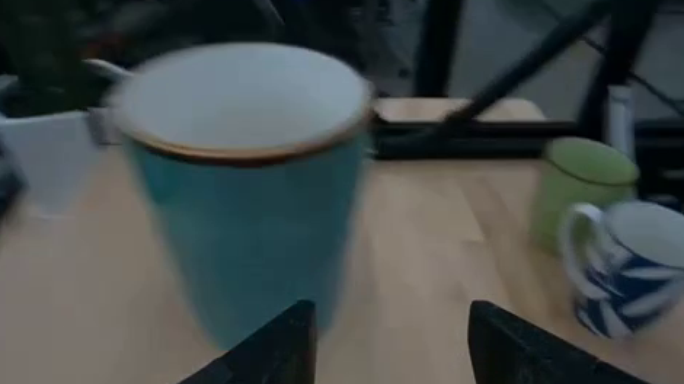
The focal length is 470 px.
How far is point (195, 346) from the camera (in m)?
0.395
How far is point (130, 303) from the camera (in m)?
0.423
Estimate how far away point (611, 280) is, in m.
0.382
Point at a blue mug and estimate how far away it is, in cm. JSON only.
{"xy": [651, 249], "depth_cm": 36.1}
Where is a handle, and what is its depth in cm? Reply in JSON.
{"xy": [582, 210], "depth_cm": 41.4}
